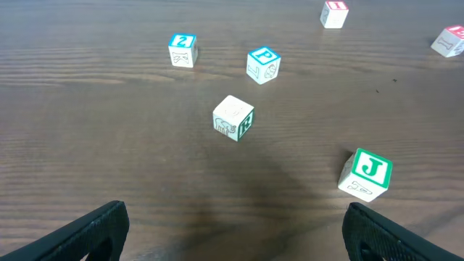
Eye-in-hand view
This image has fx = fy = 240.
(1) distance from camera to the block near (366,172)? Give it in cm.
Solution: 19.4
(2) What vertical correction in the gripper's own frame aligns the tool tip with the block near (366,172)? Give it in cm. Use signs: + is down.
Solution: 4.4
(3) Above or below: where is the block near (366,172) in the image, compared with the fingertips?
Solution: above
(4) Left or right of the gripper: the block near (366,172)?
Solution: right
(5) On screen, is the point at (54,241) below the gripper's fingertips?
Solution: yes
